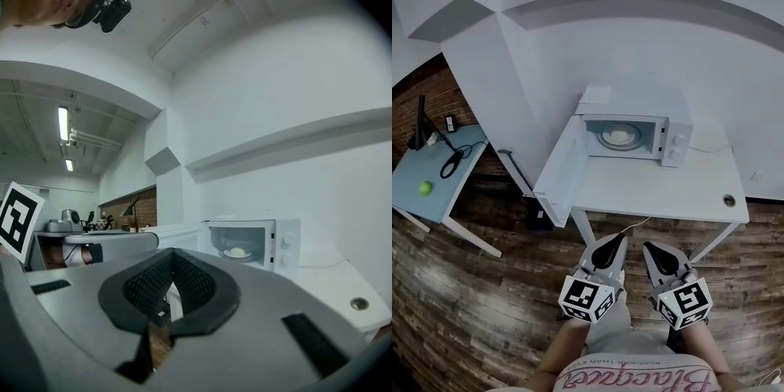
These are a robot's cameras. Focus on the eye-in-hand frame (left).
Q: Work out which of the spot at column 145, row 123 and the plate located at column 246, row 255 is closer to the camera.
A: The plate located at column 246, row 255
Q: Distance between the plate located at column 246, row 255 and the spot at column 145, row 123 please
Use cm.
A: 235.6cm
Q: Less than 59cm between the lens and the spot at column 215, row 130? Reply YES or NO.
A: NO
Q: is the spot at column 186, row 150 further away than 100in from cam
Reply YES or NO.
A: NO
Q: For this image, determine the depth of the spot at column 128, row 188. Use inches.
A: 76.7in
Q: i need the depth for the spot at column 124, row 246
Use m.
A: 0.103m
